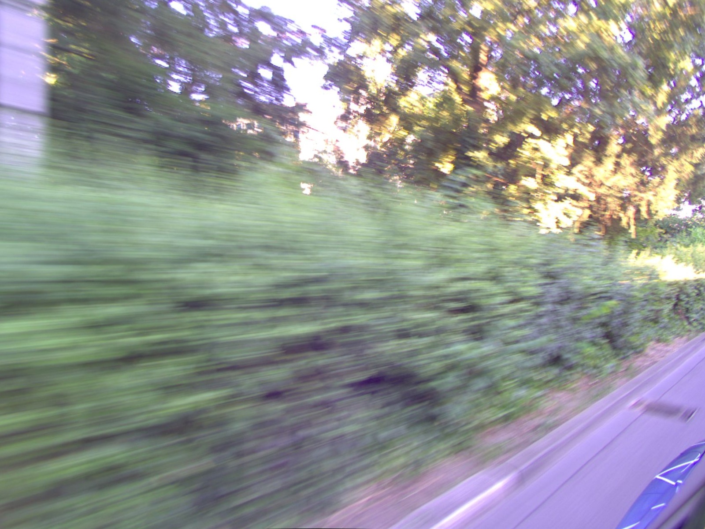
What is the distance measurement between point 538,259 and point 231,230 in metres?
3.58

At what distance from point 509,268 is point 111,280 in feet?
11.1

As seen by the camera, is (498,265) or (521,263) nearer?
(498,265)

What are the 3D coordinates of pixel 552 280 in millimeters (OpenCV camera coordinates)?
(2061, 160, 4725)

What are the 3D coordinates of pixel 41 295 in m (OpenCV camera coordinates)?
(-1.19, 0.11, 1.58)

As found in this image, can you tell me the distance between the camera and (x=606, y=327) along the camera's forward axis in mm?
6514

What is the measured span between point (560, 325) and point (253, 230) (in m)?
3.90

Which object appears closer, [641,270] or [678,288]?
[641,270]

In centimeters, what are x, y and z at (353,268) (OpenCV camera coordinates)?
(0, 2, 265)

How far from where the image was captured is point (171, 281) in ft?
5.87

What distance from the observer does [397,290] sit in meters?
2.79

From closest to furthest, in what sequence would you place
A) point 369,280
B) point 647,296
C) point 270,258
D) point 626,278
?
point 270,258 → point 369,280 → point 626,278 → point 647,296

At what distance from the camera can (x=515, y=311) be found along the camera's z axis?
13.7ft

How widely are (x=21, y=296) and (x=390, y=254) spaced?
7.45 feet

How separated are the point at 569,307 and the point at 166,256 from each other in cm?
445

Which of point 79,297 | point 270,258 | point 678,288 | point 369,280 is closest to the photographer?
point 79,297

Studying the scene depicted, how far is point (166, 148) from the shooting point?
415 centimetres

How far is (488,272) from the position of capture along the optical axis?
154 inches

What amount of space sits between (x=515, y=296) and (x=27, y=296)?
391 cm

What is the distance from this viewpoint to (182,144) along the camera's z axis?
463 cm

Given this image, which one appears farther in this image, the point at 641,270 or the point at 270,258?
the point at 641,270

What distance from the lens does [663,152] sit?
10082 millimetres

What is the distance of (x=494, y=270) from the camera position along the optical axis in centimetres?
401
